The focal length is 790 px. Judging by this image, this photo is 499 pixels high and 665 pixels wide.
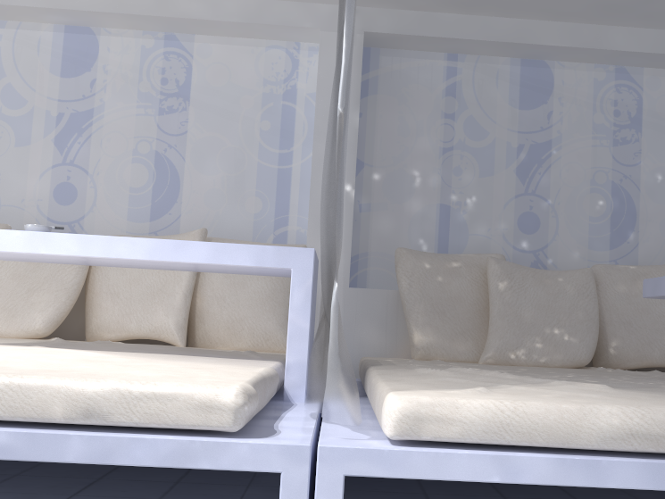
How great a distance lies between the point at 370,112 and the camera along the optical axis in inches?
151

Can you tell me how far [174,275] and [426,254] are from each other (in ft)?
3.61

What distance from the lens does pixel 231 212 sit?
12.4ft

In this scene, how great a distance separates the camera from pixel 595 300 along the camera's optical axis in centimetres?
338

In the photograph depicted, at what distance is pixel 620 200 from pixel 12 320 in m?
2.79

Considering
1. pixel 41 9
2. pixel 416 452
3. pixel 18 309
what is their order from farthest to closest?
pixel 41 9 → pixel 18 309 → pixel 416 452

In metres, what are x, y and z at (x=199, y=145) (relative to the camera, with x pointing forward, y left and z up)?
(3.82, 0.63, 0.50)

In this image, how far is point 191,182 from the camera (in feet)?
12.5

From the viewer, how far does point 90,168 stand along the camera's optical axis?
12.5ft

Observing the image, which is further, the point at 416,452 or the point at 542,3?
the point at 542,3

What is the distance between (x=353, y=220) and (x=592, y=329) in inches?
47.7

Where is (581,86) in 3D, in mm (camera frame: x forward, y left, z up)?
(3835, -1223, 803)

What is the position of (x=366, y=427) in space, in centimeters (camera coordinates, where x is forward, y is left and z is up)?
(179, -8, -40)

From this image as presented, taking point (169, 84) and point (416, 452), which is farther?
point (169, 84)

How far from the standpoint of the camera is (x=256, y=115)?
3.83 m

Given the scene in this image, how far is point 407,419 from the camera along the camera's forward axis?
1508 mm

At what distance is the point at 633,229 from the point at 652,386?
5.58 ft

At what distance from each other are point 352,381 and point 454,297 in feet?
6.26

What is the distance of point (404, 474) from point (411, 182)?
2438 millimetres

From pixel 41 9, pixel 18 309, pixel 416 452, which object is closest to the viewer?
pixel 416 452

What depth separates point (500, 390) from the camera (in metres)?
1.73

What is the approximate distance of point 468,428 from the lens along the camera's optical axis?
1504 mm

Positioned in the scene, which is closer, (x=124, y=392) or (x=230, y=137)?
(x=124, y=392)
